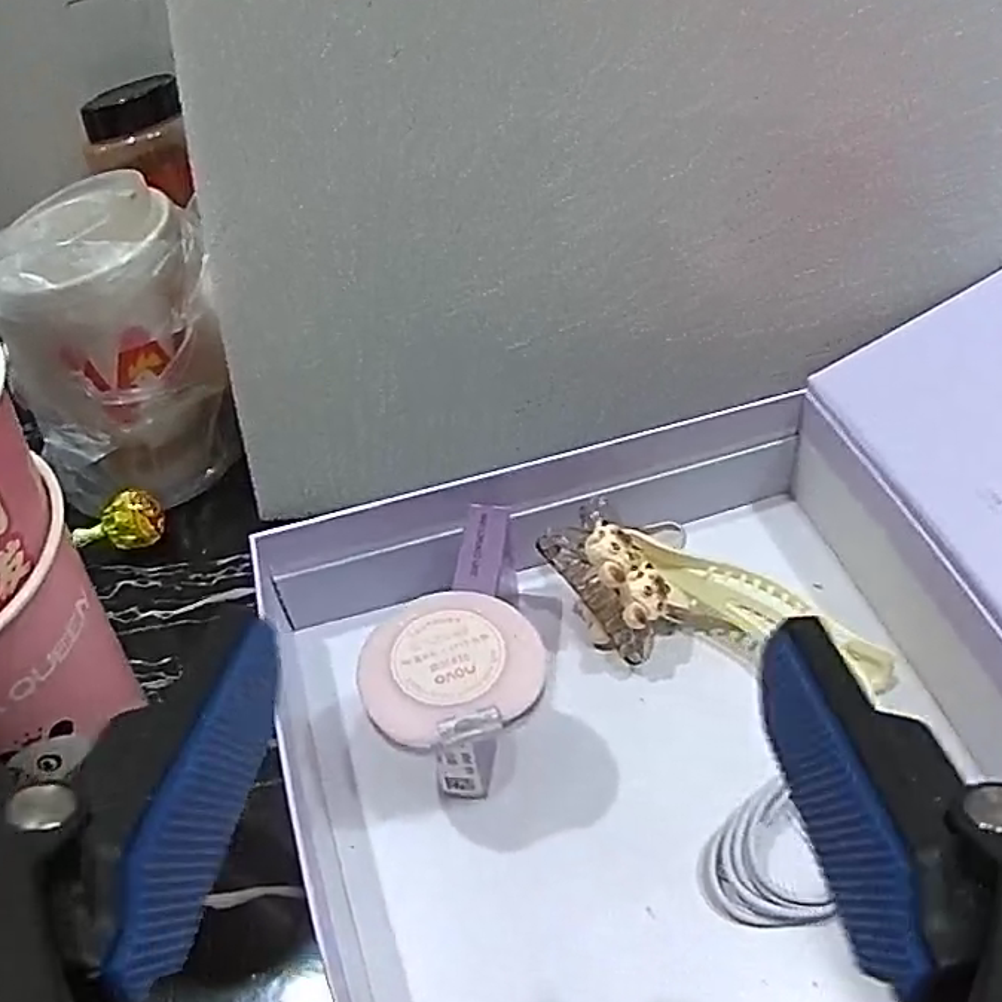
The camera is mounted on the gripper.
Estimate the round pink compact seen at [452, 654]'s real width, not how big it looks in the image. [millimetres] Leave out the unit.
54
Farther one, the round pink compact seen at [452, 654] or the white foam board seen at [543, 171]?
white foam board
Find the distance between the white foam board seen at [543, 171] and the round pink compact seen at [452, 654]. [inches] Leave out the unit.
6.6
